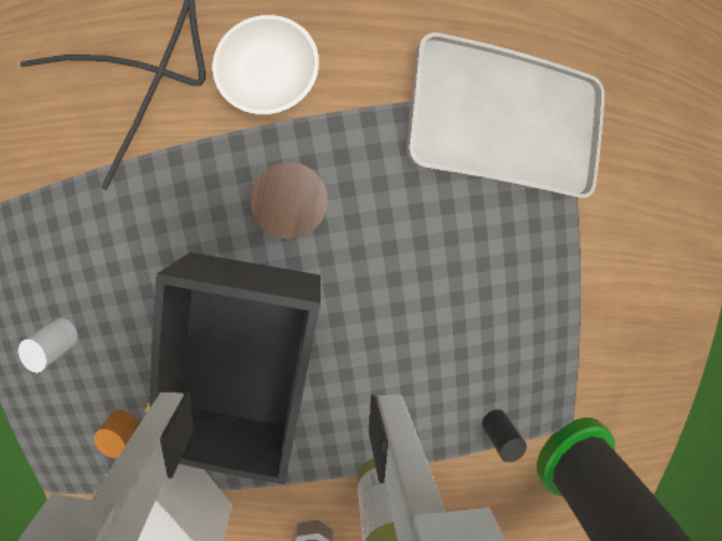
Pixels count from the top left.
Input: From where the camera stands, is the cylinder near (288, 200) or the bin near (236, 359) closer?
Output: The closer one is the cylinder.
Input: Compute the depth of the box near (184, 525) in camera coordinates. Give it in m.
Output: The depth is 0.295 metres.
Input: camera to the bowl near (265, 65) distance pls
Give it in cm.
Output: It's about 30.1 centimetres away.
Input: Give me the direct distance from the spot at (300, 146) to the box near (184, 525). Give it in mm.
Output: I'd say 317 millimetres.
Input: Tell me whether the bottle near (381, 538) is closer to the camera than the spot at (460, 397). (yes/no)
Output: Yes.
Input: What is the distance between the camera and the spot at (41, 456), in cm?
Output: It's 35.6 centimetres away.
